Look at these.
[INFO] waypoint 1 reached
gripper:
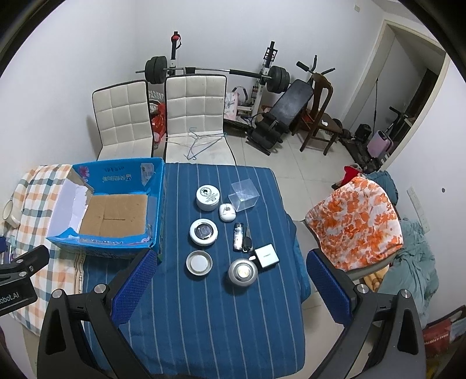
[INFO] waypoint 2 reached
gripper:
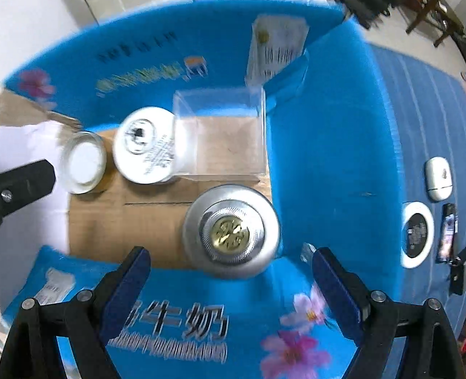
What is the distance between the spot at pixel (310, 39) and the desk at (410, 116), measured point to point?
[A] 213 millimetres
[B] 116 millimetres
[A]
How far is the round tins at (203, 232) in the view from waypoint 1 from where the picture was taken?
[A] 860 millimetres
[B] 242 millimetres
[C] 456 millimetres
[C]
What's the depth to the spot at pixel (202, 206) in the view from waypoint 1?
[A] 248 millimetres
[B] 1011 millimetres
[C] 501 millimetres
[C]
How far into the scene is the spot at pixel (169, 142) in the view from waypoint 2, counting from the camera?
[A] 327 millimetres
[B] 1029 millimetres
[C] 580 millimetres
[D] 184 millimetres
[D]
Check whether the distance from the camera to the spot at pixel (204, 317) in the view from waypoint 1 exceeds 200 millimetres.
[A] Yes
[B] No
[A]
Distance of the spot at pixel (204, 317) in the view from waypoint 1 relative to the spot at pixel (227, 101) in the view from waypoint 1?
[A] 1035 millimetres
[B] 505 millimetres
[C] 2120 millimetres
[C]
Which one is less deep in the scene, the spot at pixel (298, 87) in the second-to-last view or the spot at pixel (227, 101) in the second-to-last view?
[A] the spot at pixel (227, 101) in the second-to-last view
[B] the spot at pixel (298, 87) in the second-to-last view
[B]
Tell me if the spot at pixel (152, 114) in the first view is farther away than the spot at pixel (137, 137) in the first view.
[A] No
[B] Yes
[B]
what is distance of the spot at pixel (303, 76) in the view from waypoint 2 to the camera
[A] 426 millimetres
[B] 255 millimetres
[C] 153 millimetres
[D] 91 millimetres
[C]
